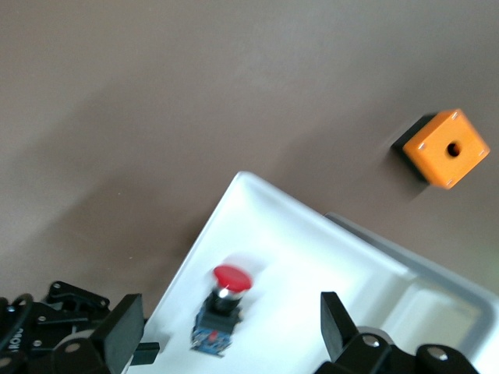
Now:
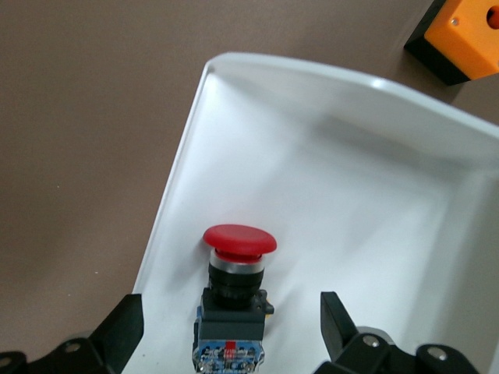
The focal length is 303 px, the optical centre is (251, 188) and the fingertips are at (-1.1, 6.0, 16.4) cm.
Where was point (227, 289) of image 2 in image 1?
[219, 303]
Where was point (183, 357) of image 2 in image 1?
[185, 333]
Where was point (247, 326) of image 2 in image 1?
[226, 325]
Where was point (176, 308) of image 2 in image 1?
[187, 305]
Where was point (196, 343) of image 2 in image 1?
[195, 327]
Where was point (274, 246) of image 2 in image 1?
[252, 284]
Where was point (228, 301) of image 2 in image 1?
[219, 309]
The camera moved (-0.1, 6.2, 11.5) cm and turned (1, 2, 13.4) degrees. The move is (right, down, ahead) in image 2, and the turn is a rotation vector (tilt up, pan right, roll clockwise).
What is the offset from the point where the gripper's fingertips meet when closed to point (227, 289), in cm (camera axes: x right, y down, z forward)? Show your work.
Match in image 1: (219, 303)
Lens distortion: small, but the point shifts too little to triangulate reliably
Depth ≈ 14.6 cm
Right of the camera = (x - centre x) · depth / focal length = (227 - 251) · 14.6 / 303 = -1.2 cm
Down from the camera = (y - centre y) · depth / focal length = (289 - 188) · 14.6 / 303 = 4.9 cm
From the fingertips = (right, down, depth) - fingertips = (-1.2, 4.9, 14.6) - (-1.1, 6.0, 16.4) = (-0.1, -1.1, -1.8) cm
If I closed now, would that point be between the fingertips? maybe
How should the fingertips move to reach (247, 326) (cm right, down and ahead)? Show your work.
Match in image 1: (226, 325)
Lens distortion: small, but the point shifts too little to triangulate reliably
Depth ≈ 14.8 cm
Right of the camera = (x - centre x) · depth / focal length = (247 - 251) · 14.8 / 303 = -0.2 cm
Down from the camera = (y - centre y) · depth / focal length = (326 - 188) · 14.8 / 303 = 6.7 cm
From the fingertips = (right, down, depth) - fingertips = (-0.2, 6.7, 14.8) - (-1.1, 6.0, 16.4) = (0.9, 0.7, -1.6) cm
If I closed now, would that point be between the fingertips? yes
